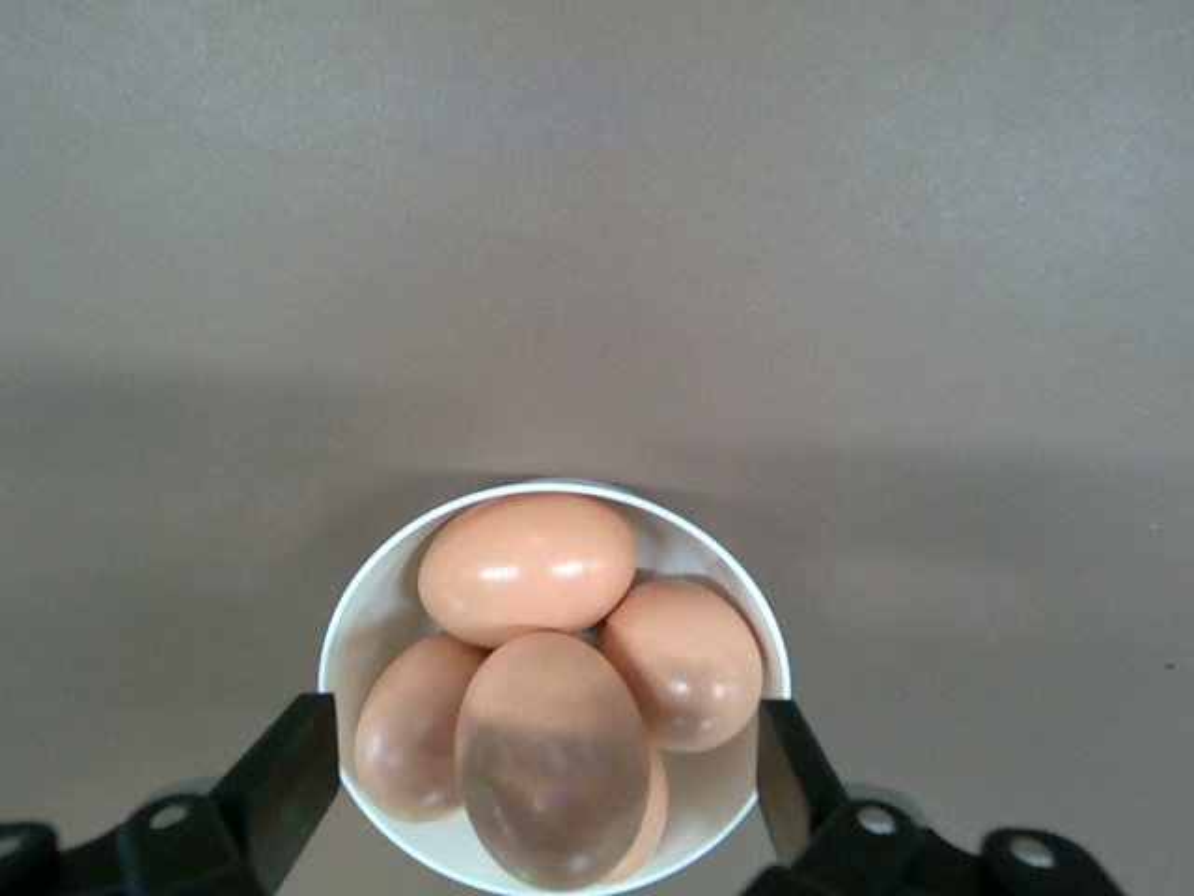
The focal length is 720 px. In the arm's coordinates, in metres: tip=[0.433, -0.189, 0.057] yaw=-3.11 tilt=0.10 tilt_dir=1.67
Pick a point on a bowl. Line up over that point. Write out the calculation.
Bowl: pixel (379, 616)
Going straight down, the gripper lands at: (554, 713)
Gap right in the picture ≈ -0.049 m
Gap up in the picture ≈ 0.007 m
Picture right, in the arm's axes = (cos(yaw), sin(yaw)) = (cos(-3.11), sin(-3.11)) = (-1.000, -0.032)
Picture up, in the arm's axes = (-sin(yaw), cos(yaw)) = (0.032, -1.000)
Move = gap right × picture right + gap up × picture up = -0.049 × (-1.000, -0.032) + 0.007 × (0.032, -1.000) = (0.049, -0.005) m
Target = tip + move = (0.433, -0.189) + (0.049, -0.005) = (0.482, -0.194) m
Distance to move = √(0.049² + (-0.005)²) = 0.049 m
Lined up to begin with (within 0.02 m)? 0.049 ≥ 0.02, so no
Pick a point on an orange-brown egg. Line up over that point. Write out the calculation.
Orange-brown egg: pixel (519, 564)
Going straight down, the gripper lands at: (554, 713)
Gap right in the picture ≈ -0.009 m
Gap up in the picture ≈ 0.025 m
Picture right, in the arm's axes = (cos(yaw), sin(yaw)) = (cos(-3.11), sin(-3.11)) = (-1.000, -0.032)
Picture up, in the arm's axes = (-sin(yaw), cos(yaw)) = (0.032, -1.000)
Move = gap right × picture right + gap up × picture up = -0.009 × (-1.000, -0.032) + 0.025 × (0.032, -1.000) = (0.010, -0.025) m
Target = tip + move = (0.433, -0.189) + (0.010, -0.025) = (0.443, -0.214) m
Distance to move = √(0.010² + (-0.025)²) = 0.027 m
Lined up to begin with (within 0.02 m)? 0.027 ≥ 0.02, so no
